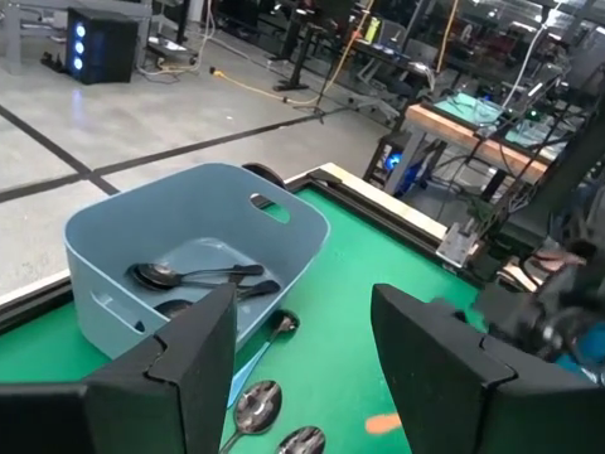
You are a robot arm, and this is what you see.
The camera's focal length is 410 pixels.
What is the direct line distance between the grey-blue bin @ x=195, y=252 and the spot at x=409, y=92?
(A) 15 ft (B) 26 ft (C) 9 ft
A

What is the direct line distance between the spot at x=291, y=163 and the spot at x=39, y=149? A rough figure will do.
5 ft

What is the direct line distance between the spot at x=502, y=51 and the spot at x=392, y=57?
(A) 4 ft (B) 2 ft
A

What is the direct line distance between the spot at x=267, y=281 and the spot at x=160, y=164?
(A) 10 ft (B) 7 ft (C) 15 ft (D) 4 ft
B

